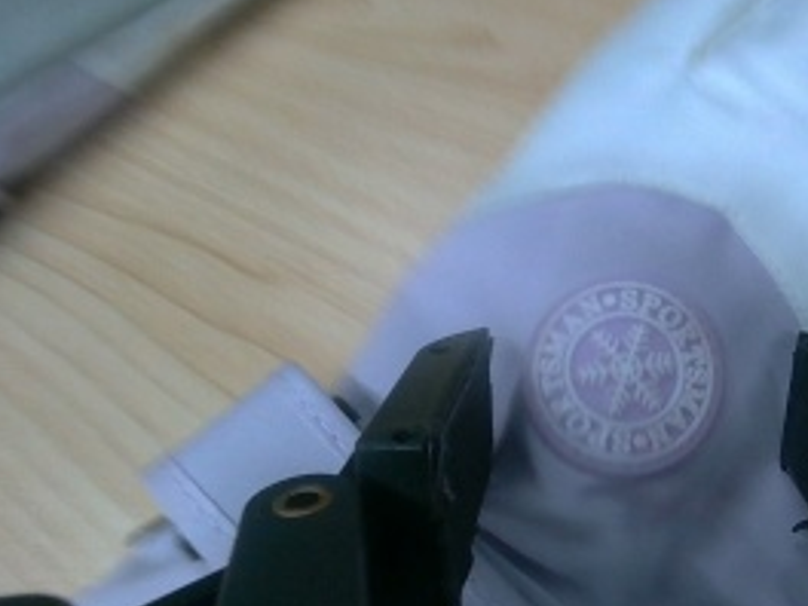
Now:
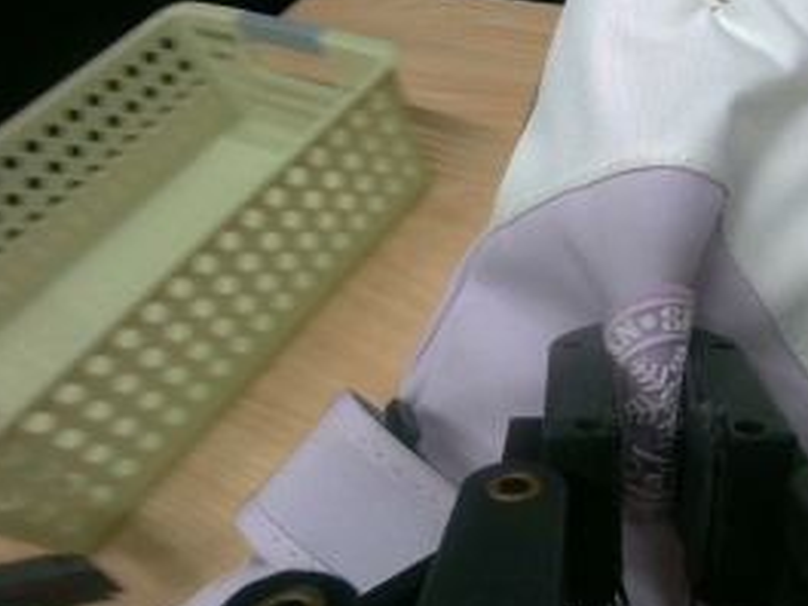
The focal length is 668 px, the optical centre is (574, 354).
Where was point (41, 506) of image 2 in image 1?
out of view
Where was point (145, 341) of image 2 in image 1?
out of view
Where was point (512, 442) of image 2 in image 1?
on the gripper
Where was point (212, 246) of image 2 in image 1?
out of view
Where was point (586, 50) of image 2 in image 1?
moved
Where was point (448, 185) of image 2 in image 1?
out of view
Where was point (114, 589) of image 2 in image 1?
out of view
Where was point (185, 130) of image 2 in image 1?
out of view
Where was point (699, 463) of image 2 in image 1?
on the gripper
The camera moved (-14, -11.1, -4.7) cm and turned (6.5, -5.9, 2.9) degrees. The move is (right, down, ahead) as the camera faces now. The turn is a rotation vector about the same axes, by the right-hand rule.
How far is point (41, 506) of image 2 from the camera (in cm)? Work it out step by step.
Match in image 1: out of view, so can't triangulate
Depth by eye ≈ 27.7 cm
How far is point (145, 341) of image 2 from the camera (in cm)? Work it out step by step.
Match in image 1: out of view, so can't triangulate
Depth by eye ≈ 28.5 cm
